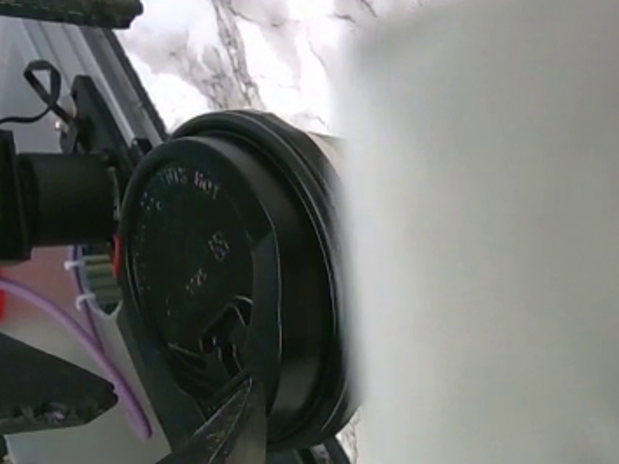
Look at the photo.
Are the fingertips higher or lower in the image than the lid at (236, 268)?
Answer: Lower.
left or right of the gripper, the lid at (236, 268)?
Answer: Left.
